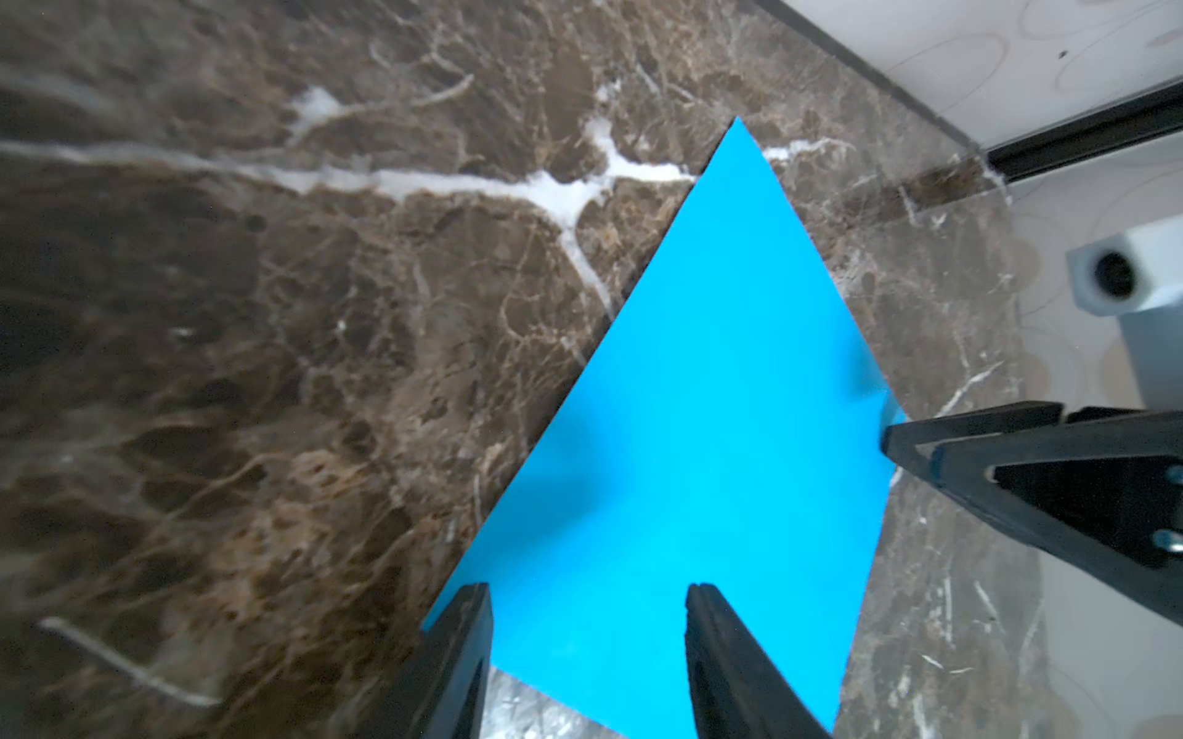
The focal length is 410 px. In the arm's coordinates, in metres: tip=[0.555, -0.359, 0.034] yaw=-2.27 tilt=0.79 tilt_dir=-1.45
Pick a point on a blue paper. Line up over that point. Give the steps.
Blue paper: pixel (708, 468)
Spot straight below the gripper: (550, 578)
Offset right in the image ≈ 0.063 m
Offset up in the image ≈ 0.022 m
Image right, in the arm's axes = (cos(yaw), sin(yaw)) = (cos(-2.27), sin(-2.27)) = (-0.644, -0.765)
Image up, in the arm's axes = (-sin(yaw), cos(yaw)) = (0.765, -0.644)
Move = offset right × image right + offset up × image up = 0.063 × (-0.644, -0.765) + 0.022 × (0.765, -0.644) = (-0.024, -0.062) m
New position = tip + move = (0.555, -0.359) + (-0.024, -0.062) = (0.531, -0.421) m
Length of the move = √((-0.024)² + (-0.062)²) = 0.066 m
Lined up to begin with (within 0.02 m)? 0.066 ≥ 0.02, so no
